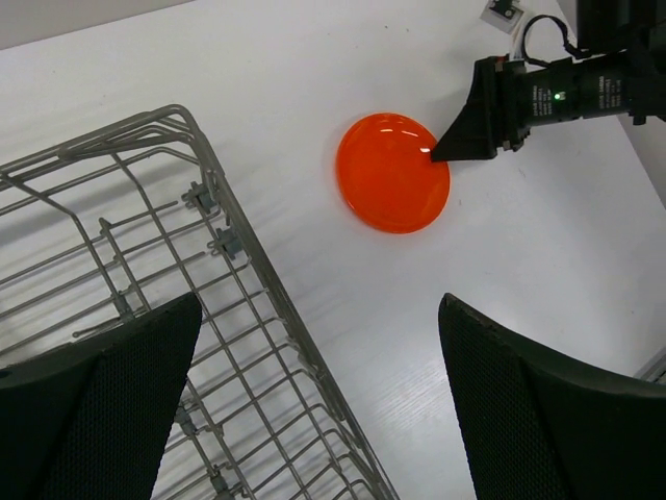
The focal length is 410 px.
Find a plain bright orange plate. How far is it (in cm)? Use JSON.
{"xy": [391, 184], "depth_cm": 50.1}
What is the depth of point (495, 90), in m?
0.41
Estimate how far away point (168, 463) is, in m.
0.39
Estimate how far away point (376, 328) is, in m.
0.47
